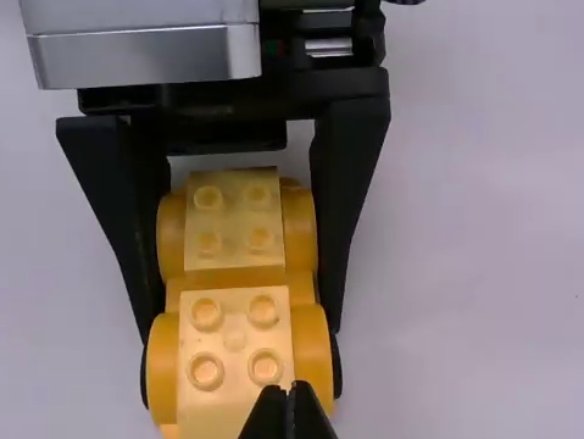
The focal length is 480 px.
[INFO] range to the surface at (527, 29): 28.5cm
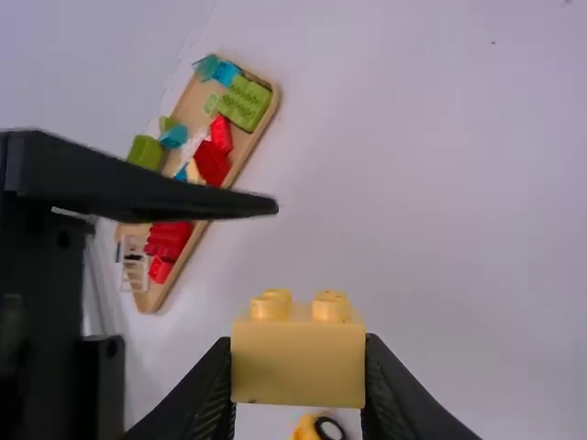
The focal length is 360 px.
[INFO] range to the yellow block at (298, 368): 8.5cm
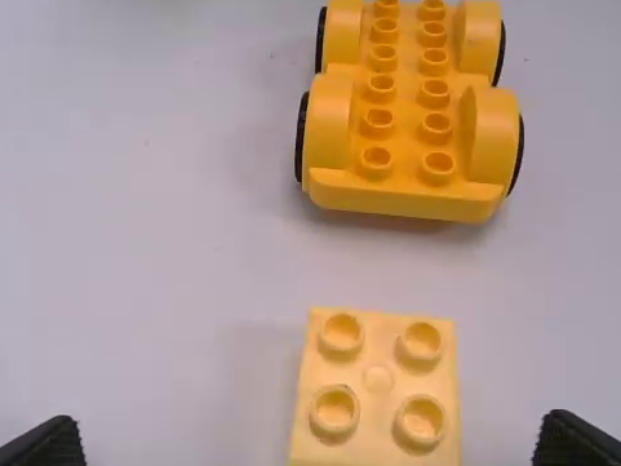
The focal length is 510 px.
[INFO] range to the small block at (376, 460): 9.1cm
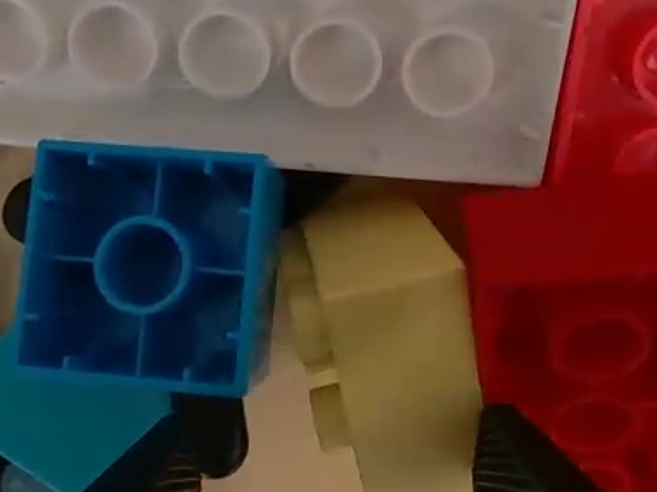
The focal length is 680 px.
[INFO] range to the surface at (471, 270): 9.1cm
